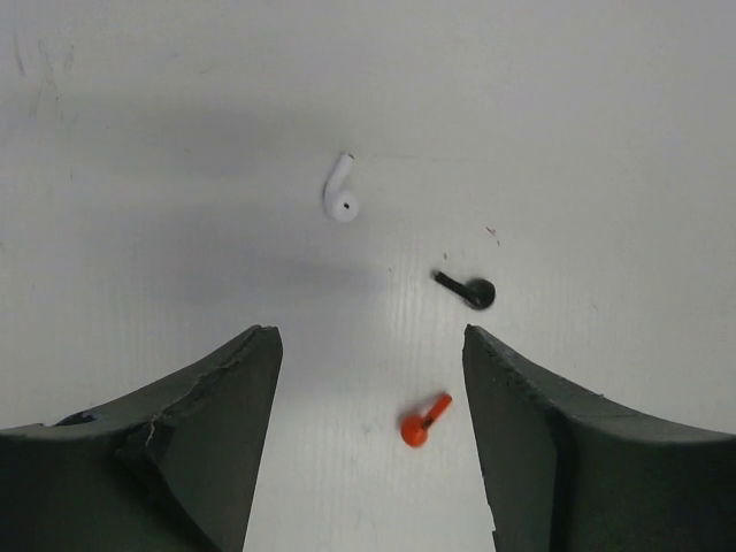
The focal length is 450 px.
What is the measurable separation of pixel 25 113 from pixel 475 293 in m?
0.22

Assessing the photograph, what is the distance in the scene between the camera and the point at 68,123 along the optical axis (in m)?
0.20

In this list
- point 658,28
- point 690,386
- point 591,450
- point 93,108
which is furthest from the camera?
point 690,386

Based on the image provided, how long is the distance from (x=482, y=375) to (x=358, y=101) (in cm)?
15.2

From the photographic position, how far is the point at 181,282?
0.21 meters

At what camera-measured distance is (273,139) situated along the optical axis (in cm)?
21.3

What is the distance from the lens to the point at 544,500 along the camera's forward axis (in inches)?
3.06

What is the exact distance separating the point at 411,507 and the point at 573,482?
195mm

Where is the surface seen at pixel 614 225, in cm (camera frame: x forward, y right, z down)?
(24.4, 13.4, -3.0)

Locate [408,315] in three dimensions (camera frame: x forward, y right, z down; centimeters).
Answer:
(23.0, 2.1, 1.8)

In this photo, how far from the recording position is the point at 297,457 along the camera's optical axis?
227 mm

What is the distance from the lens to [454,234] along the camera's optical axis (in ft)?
0.76

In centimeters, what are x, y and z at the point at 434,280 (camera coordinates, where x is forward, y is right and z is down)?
(23.0, 3.3, 0.0)

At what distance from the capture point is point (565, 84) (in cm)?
23.3

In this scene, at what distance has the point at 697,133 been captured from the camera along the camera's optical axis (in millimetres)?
247

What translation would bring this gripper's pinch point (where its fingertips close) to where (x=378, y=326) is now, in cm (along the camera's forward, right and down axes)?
(7.9, 0.5, 0.5)

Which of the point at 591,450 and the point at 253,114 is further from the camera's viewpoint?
the point at 253,114

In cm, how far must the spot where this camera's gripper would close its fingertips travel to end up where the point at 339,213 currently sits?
8.8

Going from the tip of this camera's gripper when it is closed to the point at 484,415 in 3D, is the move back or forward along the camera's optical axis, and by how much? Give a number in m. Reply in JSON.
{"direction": "back", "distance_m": 0.030}

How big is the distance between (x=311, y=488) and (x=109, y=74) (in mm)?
219

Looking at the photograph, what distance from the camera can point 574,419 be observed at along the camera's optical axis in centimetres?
7.3

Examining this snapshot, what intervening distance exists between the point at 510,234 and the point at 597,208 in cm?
5.2

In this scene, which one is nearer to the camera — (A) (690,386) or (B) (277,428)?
(B) (277,428)

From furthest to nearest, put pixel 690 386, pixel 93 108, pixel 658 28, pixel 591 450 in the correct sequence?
pixel 690 386 → pixel 658 28 → pixel 93 108 → pixel 591 450

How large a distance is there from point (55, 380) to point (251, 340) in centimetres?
14.4

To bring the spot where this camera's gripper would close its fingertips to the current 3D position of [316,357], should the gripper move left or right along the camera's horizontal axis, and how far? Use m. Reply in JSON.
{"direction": "left", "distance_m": 0.026}
